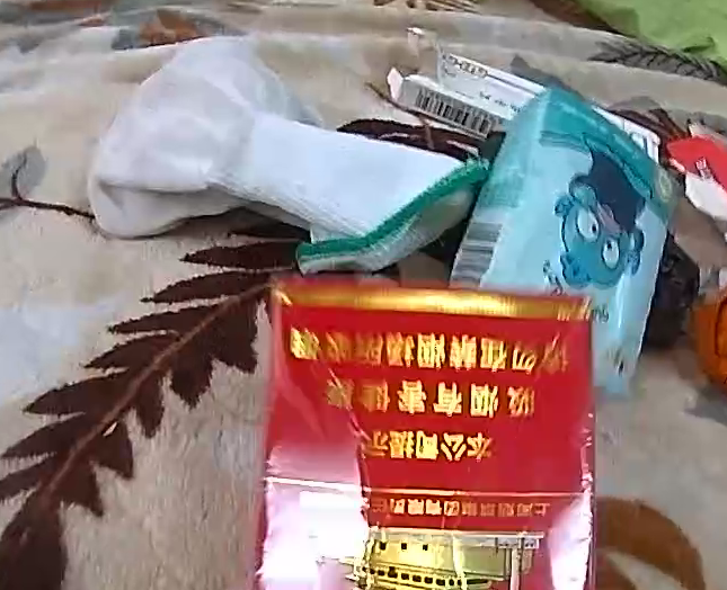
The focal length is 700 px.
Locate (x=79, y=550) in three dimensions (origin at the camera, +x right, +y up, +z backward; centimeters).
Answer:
(-5.5, -4.6, -11.8)

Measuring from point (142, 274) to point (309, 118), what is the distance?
6.0 centimetres

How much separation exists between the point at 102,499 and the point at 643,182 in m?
0.157

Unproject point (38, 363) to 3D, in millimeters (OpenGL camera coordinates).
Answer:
(-76, -13, -150)

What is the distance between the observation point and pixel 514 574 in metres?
0.093

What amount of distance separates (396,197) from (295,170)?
0.025 metres

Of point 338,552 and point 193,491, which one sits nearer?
point 338,552

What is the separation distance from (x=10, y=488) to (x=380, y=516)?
80 mm

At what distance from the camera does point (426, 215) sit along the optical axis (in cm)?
16.9

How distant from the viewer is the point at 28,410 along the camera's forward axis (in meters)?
0.139

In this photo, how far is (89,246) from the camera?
183mm

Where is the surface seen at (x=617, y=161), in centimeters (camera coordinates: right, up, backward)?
(6.7, 3.8, -17.7)

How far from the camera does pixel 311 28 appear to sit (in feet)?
1.061

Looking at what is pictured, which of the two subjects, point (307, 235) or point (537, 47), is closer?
point (307, 235)

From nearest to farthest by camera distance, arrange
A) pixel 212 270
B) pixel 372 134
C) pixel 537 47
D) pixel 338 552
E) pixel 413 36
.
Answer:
pixel 338 552 → pixel 212 270 → pixel 372 134 → pixel 413 36 → pixel 537 47

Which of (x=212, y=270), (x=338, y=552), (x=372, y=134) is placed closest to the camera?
(x=338, y=552)

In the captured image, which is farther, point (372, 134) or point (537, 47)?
point (537, 47)

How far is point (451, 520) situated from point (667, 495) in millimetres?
96

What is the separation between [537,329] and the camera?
0.345ft

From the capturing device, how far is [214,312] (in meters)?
0.175

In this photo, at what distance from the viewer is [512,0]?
0.445 meters

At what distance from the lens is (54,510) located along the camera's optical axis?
123mm

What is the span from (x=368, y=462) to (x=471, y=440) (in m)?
0.016
